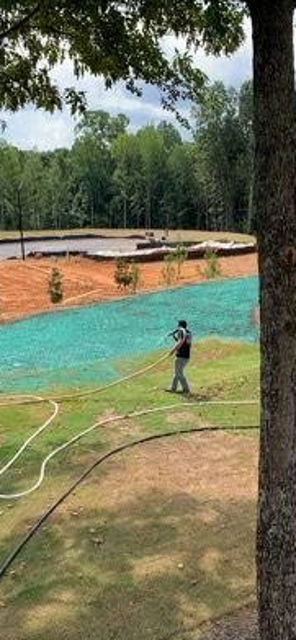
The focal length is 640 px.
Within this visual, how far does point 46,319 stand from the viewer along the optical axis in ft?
72.7

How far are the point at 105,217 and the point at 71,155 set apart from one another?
7.60 metres

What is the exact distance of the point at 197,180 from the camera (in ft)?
219

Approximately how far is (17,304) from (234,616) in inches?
954

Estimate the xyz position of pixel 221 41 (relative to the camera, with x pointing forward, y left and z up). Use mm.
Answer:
(5076, -567, 2131)

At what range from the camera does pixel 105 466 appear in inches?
315

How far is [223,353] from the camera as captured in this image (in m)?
15.2

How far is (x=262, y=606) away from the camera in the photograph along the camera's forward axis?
376cm

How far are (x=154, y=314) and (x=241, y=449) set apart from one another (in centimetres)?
1419

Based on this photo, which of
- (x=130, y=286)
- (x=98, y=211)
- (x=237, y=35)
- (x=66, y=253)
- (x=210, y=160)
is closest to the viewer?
(x=237, y=35)

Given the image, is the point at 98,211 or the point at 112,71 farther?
the point at 98,211

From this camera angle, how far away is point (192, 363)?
1425cm

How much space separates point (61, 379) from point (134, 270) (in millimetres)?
14315

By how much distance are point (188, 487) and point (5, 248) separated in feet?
168

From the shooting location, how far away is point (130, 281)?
87.5 feet

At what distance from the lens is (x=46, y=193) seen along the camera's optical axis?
72.2m

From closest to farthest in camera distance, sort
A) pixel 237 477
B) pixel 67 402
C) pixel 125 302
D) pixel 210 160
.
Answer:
pixel 237 477 < pixel 67 402 < pixel 125 302 < pixel 210 160

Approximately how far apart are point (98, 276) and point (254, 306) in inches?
575

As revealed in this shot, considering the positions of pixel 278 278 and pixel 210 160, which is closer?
pixel 278 278

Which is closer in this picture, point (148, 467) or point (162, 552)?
point (162, 552)

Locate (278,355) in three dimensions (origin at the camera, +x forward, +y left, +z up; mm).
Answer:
(3586, -741, -200)

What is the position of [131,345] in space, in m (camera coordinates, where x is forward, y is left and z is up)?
(17.30, 0.44, -0.70)

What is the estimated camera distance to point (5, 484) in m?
7.63
